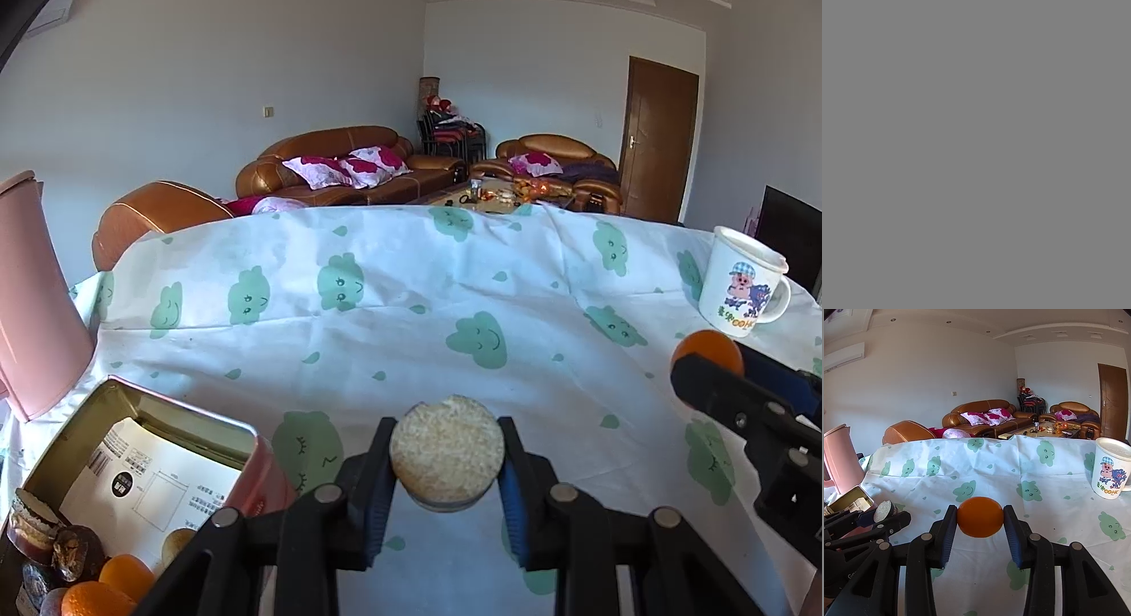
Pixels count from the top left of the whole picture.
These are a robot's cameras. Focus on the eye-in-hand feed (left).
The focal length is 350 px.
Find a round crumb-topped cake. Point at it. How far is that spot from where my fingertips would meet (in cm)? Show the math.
Where the fingertips would meet: pixel (446, 430), depth ≈ 13.1 cm
Round crumb-topped cake: pixel (446, 450), depth ≈ 9.5 cm
Ahead = object depth - fingertip depth = 9.5 - 13.1 = -3.6 cm
Right of the fingertips ≈ 0.0 cm
Down from the fingertips ≈ -0.4 cm
Total distance = √(ahead² + right² + down²) = √((-3.6)² + 0.0² + (-0.4)²) = 3.6 cm
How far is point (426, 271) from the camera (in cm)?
32.0
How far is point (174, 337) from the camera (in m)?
0.247
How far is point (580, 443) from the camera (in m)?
0.184
